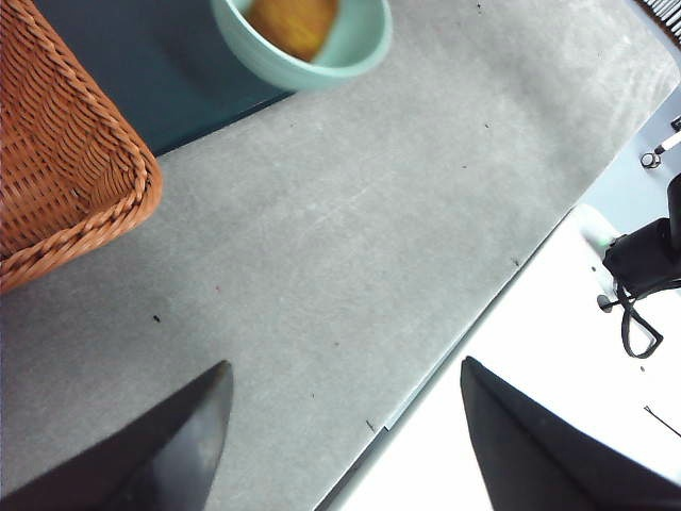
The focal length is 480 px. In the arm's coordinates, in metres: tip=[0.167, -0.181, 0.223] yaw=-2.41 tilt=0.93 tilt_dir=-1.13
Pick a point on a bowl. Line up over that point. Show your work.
Bowl: pixel (320, 75)
Spot straight below the gripper: (227, 466)
Offset right in the image ≈ 0.021 m
Offset up in the image ≈ 0.245 m
Image right, in the arm's axes = (cos(yaw), sin(yaw)) = (cos(-2.41), sin(-2.41)) = (-0.744, -0.668)
Image up, in the arm's axes = (-sin(yaw), cos(yaw)) = (0.668, -0.744)
Move = offset right · image right + offset up · image up = 0.021 · (-0.744, -0.668) + 0.245 · (0.668, -0.744) = (0.148, -0.196) m
Goal = tip + move = (0.167, -0.181) + (0.148, -0.196) = (0.315, -0.377) m
Length of the move = √(0.148² + (-0.196)²) = 0.246 m
Already lined up (within 0.02 m)? 0.246 ≥ 0.02, so no
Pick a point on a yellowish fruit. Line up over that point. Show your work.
Yellowish fruit: pixel (293, 21)
Spot straight below the gripper: (227, 466)
Offset right in the image ≈ 0.002 m
Offset up in the image ≈ 0.312 m
Image right, in the arm's axes = (cos(yaw), sin(yaw)) = (cos(-2.41), sin(-2.41)) = (-0.744, -0.668)
Image up, in the arm's axes = (-sin(yaw), cos(yaw)) = (0.668, -0.744)
Move = offset right · image right + offset up · image up = 0.002 · (-0.744, -0.668) + 0.312 · (0.668, -0.744) = (0.207, -0.233) m
Goal = tip + move = (0.167, -0.181) + (0.207, -0.233) = (0.374, -0.414) m
Length of the move = √(0.207² + (-0.233)²) = 0.312 m
Already lined up (within 0.02 m)? 0.312 ≥ 0.02, so no
